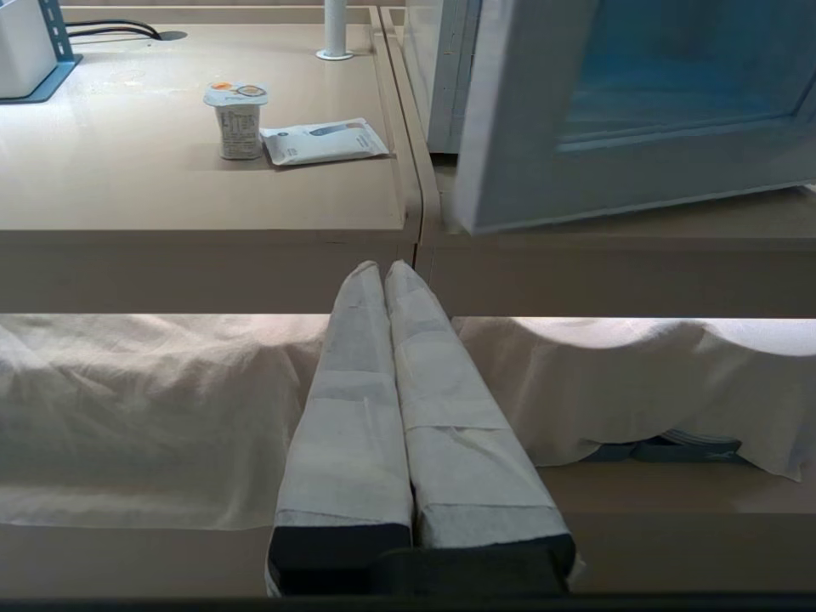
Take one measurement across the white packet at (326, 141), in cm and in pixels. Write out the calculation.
True size ≈ 12.1 cm
Opposite edges: (267, 148), (378, 136)
Size in the image = sqrt((378 - 267)^2 + (148 - 136)^2) = 112 px
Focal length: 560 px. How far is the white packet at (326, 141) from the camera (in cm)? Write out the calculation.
Distance from the camera = focal length * true size / size in the image = 560 * 12.1 / 112 = 60.5 cm
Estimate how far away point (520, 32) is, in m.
0.384
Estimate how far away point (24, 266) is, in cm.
49.5
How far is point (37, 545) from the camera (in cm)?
85.6
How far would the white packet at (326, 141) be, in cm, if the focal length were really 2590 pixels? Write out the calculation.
Distance from the camera = focal length * true size / size in the image = 2590 * 12.1 / 112 = 279.8 cm
